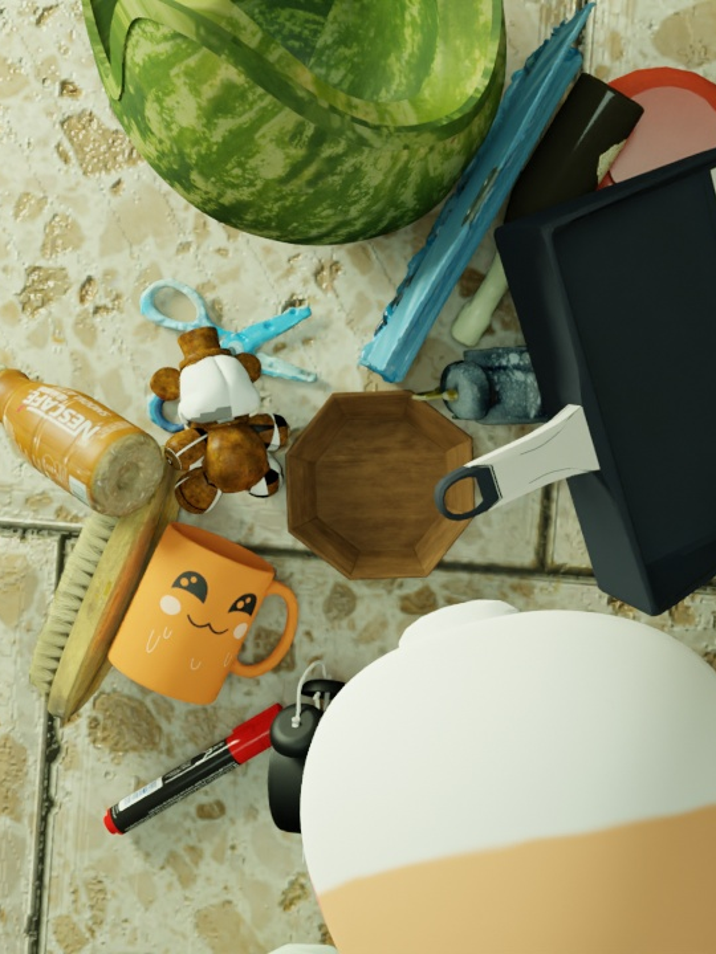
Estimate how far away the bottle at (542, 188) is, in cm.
77.7
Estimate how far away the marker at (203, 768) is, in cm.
83.3
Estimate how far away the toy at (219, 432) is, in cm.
79.9
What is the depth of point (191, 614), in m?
0.77
